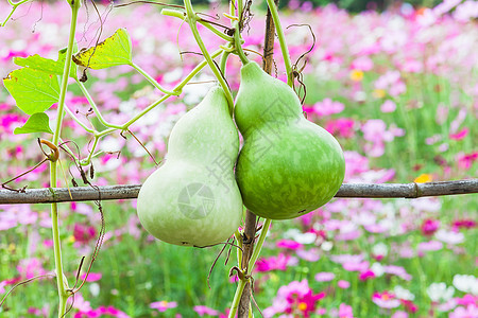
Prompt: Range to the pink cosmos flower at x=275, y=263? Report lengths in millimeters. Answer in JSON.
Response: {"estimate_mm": 1356}

